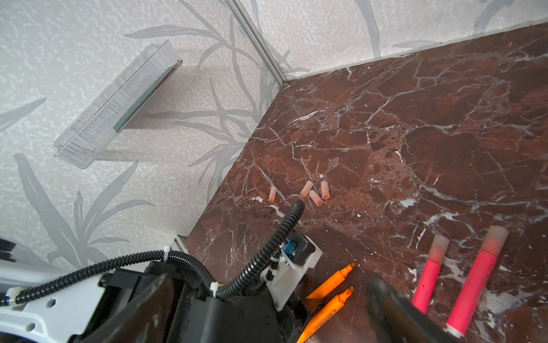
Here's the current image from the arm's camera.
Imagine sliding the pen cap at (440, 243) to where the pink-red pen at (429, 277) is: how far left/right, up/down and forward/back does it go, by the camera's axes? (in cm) 2.5 to the left; 3.8 down; 1.1 back
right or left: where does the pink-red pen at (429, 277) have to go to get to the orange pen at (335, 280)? left
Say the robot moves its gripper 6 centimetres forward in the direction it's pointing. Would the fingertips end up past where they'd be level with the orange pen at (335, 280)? no
